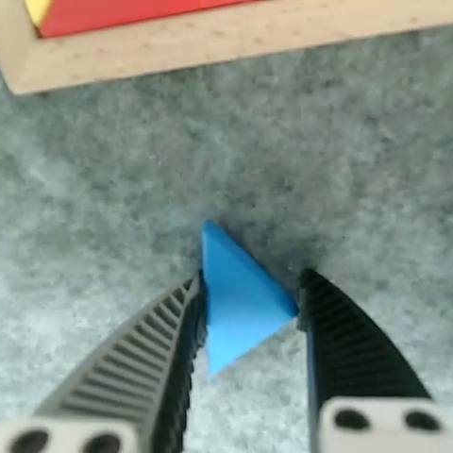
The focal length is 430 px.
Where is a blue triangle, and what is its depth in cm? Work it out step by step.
Location: (239, 303)
Opposite edges: (207, 298), (289, 294)
Size in pixels = √((289 - 207)² + (298 - 294)²) = 82 px
Actual size ≈ 2.2 cm
Distance from the camera = focal length × actual size / size in pixels = 430 × 2.2 / 82 = 11.5 cm
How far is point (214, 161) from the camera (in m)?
0.10
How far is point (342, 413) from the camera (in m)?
0.07
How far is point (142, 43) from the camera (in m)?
0.08
